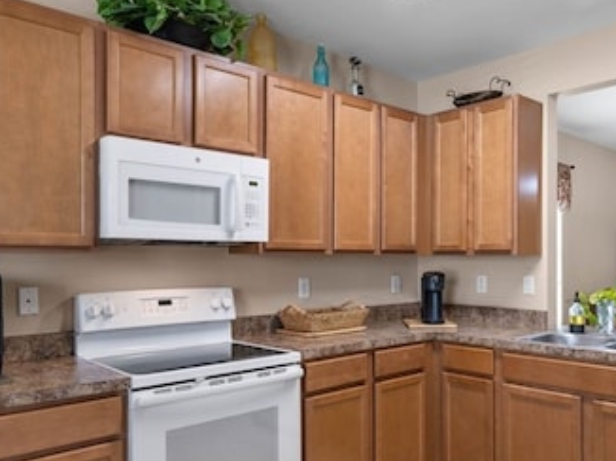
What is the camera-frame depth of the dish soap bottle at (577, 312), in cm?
320.5
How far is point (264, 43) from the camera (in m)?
2.78
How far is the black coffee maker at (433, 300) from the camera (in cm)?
343.6
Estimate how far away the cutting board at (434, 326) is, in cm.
333.8
